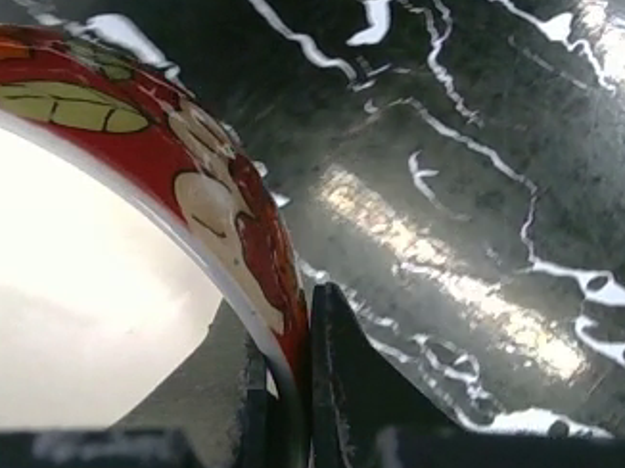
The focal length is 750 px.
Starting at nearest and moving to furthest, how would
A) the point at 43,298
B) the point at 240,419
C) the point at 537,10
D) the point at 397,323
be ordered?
the point at 240,419, the point at 43,298, the point at 537,10, the point at 397,323

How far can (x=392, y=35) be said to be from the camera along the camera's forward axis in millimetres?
213

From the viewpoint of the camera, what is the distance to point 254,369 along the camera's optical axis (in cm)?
10.1

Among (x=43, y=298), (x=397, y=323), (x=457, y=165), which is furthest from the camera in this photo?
(x=397, y=323)

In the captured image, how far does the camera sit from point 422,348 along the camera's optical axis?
0.263 meters

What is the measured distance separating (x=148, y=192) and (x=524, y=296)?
0.578ft

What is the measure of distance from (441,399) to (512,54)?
0.415 feet

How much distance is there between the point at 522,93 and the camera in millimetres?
213

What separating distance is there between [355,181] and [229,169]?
0.121m

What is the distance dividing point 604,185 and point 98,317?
0.148m

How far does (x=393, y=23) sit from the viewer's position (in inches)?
8.33

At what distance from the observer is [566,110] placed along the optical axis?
8.39 inches

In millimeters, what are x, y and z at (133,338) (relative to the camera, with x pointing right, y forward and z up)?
(-38, 160, -22)

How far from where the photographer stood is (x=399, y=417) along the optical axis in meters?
0.084

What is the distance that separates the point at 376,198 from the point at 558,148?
57mm

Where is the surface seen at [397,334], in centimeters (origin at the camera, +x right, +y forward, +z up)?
(2.9, 26.2, -3.5)

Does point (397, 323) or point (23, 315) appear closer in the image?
point (23, 315)

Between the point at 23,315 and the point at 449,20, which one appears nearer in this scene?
the point at 23,315

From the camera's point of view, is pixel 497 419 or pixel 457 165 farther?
pixel 497 419

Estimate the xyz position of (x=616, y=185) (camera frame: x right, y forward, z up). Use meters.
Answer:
(0.089, 0.220, 0.014)

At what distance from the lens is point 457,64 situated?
0.213 metres

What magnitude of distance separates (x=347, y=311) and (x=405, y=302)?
13.3 centimetres

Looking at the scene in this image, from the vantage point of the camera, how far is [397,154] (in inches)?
9.06
